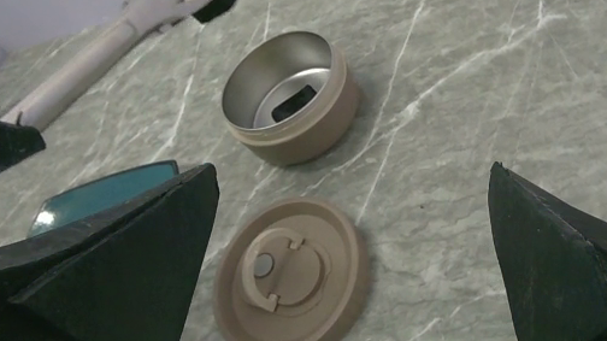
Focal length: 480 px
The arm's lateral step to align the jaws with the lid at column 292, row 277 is 4.6 cm to the left.
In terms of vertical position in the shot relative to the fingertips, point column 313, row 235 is further down.
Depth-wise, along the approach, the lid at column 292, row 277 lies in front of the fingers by 4.3 cm.
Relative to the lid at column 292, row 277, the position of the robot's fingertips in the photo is higher.
